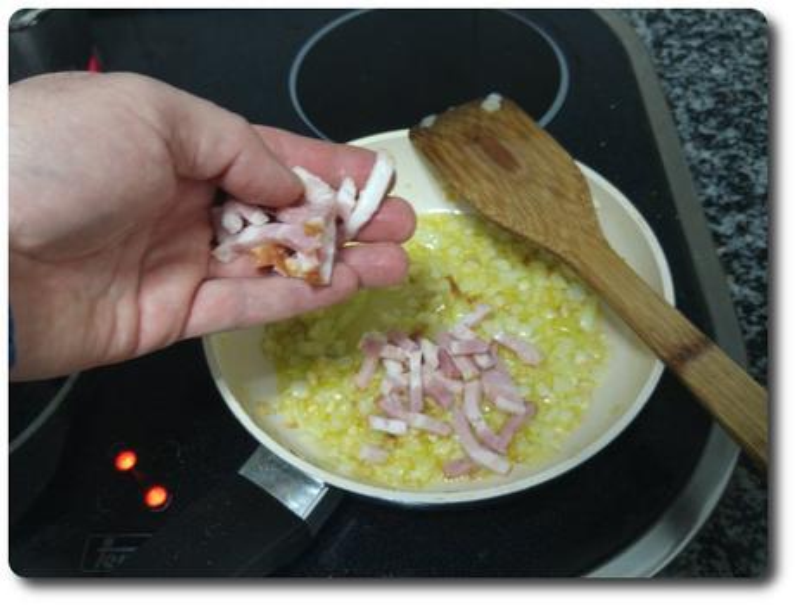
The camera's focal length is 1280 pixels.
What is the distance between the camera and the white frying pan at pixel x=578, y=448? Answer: About 22.5 inches.
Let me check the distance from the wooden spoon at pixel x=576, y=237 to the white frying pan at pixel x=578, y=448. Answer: About 3.8 inches.
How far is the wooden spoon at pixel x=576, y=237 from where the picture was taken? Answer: About 23.3 inches.
